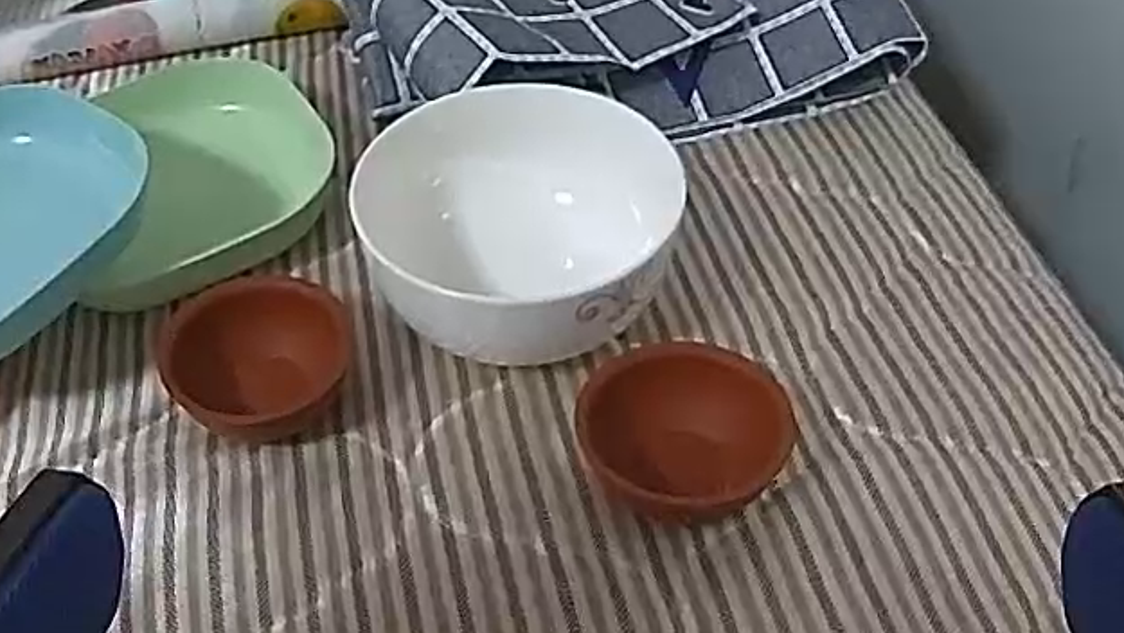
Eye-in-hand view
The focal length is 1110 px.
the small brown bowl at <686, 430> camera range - 36.6 cm.
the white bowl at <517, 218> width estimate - 11.6 cm.
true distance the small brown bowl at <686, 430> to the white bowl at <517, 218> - 11.6 cm.
